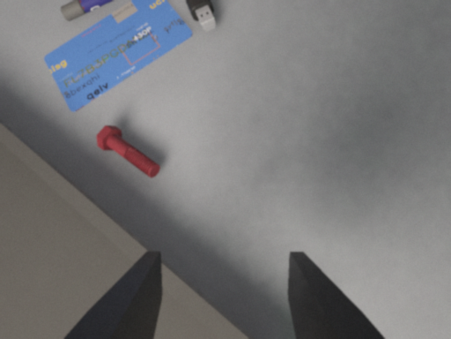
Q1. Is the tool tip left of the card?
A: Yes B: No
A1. B

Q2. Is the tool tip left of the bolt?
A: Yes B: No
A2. B

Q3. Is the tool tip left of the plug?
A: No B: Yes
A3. A

